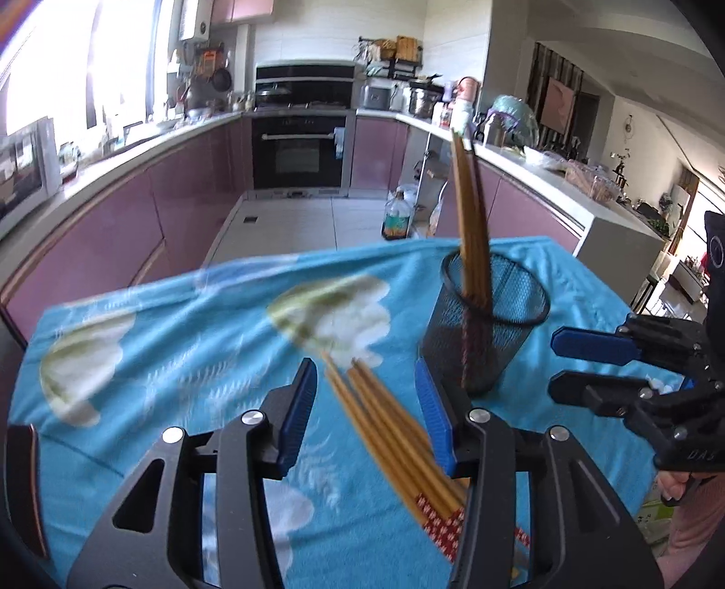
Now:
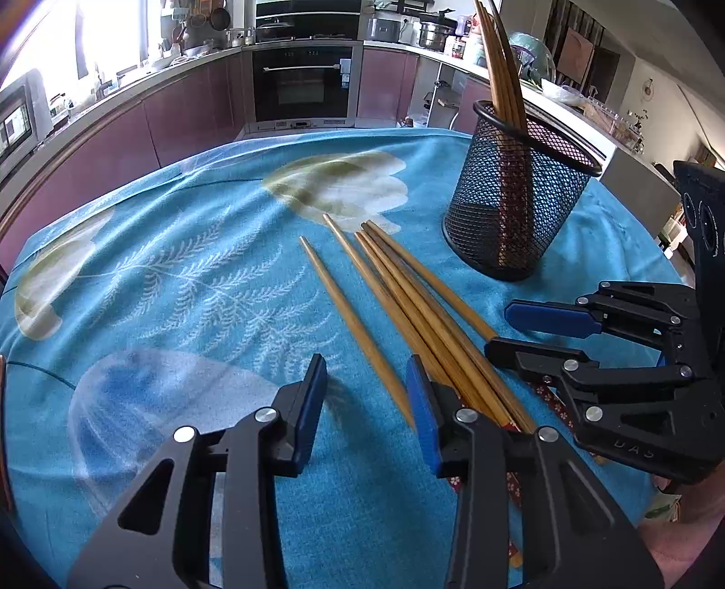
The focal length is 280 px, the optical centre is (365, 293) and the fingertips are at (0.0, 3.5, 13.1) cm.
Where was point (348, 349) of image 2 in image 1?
[343, 461]
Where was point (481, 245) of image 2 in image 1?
[450, 367]
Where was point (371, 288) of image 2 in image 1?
[358, 418]
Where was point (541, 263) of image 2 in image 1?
[502, 376]
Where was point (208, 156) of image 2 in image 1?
[217, 273]
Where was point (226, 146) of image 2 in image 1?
[234, 265]
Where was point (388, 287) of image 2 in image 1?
[370, 416]
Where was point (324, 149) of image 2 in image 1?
[318, 273]
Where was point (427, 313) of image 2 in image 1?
[400, 437]
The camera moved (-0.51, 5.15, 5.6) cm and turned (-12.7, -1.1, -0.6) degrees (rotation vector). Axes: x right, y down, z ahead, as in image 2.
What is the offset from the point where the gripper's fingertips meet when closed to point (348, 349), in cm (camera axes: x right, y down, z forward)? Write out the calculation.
Same point in image 1: (343, 461)
Lens distortion: too large to triangulate
Depth by eye ≈ 13.5 cm
Right of the camera = (x - centre x) · depth / focal length = (348 - 365) · 13.5 / 280 = -0.8 cm
Down from the camera = (y - centre y) · depth / focal length = (349 - 293) · 13.5 / 280 = 2.7 cm
Offset = (right, down, depth) - fingertips = (-0.8, 2.7, 13.5) - (0.0, 3.5, 13.1) = (-0.8, -0.8, 0.4) cm
Would closing now pinch that exact spot? maybe
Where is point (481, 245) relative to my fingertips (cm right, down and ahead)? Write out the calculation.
Same point in image 1: (450, 367)
Lens distortion: too large to triangulate
Depth by eye ≈ 16.7 cm
Right of the camera ≈ 7.5 cm
Down from the camera ≈ -3.1 cm
Offset = (right, down, depth) - fingertips = (7.5, -3.1, 16.7) - (0.0, 3.5, 13.1) = (7.5, -6.6, 3.6) cm
Would closing now pinch that exact spot? no
